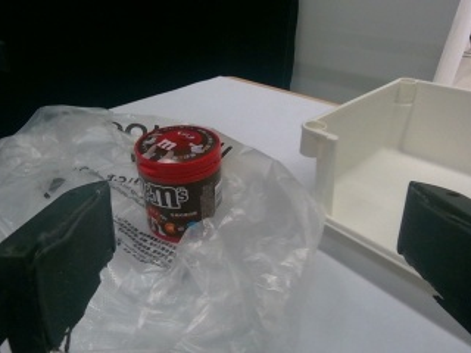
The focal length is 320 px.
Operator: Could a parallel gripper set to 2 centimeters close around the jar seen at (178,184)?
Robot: no
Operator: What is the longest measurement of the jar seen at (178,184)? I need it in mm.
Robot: about 93 millimeters
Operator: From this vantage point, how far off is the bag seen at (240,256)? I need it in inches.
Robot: about 7.2 inches
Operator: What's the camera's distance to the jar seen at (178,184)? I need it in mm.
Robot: about 224 millimeters
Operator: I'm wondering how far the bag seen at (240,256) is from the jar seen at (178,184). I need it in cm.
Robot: about 7.1 centimeters
